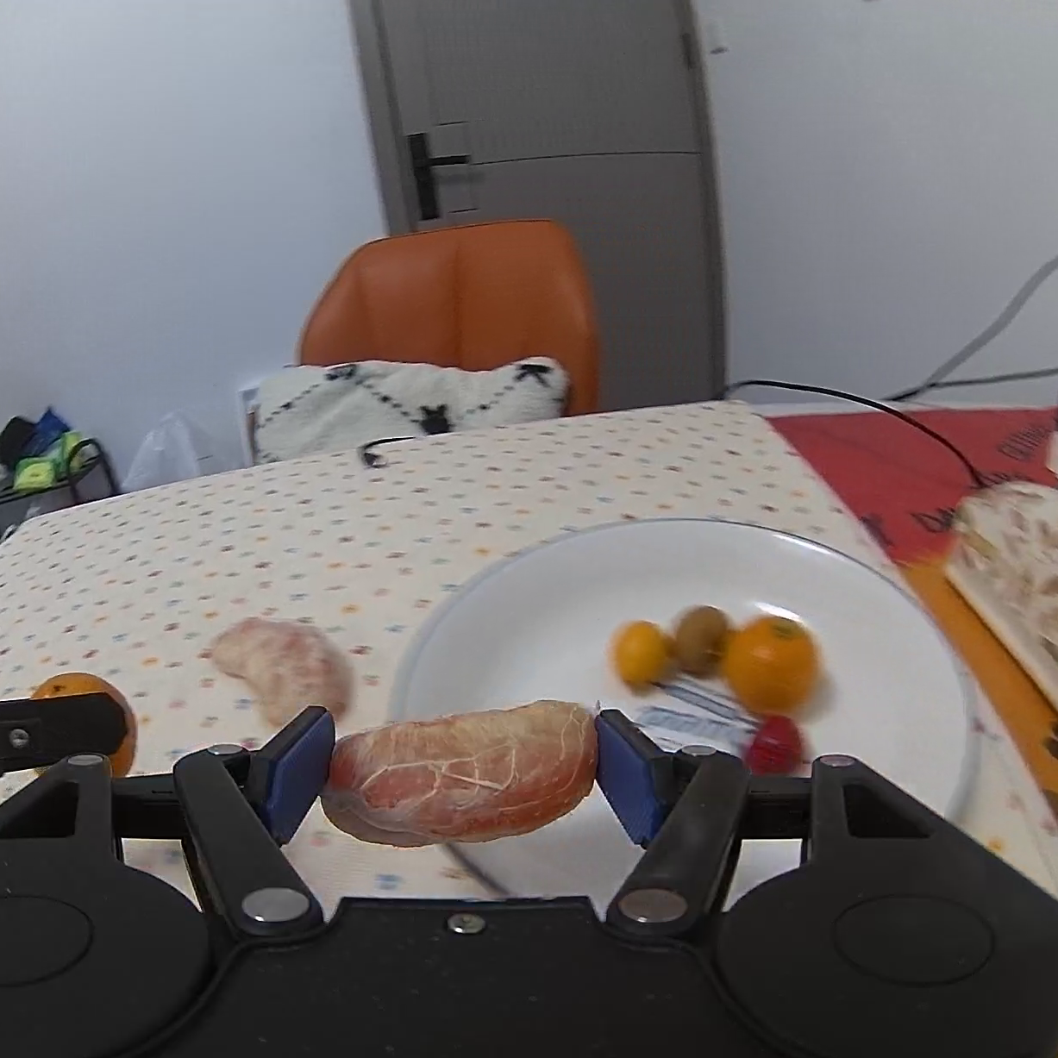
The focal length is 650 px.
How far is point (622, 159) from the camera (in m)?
1.42
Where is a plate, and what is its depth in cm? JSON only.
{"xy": [879, 618], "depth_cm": 22.4}
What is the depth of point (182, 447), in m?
1.56
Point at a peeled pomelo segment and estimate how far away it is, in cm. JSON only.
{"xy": [461, 782], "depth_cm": 12.0}
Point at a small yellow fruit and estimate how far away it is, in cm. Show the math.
Position in the image: (638, 651)
Endpoints: (630, 622), (654, 686)
Size in the image = sqrt((654 - 630)**2 + (686 - 622)**2) = 68 px
Real size ~ 2.8 cm
Distance from the camera = focal length * real size / size in the image = 650 * 2.8 / 68 = 26.8 cm
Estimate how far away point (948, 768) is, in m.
0.15
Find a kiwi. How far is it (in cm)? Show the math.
Position in the image: (704, 637)
Endpoints: (688, 673), (709, 606)
Size in the image = sqrt((709 - 688)**2 + (673 - 606)**2) = 70 px
Real size ~ 2.8 cm
Distance from the camera = focal length * real size / size in the image = 650 * 2.8 / 70 = 26.0 cm
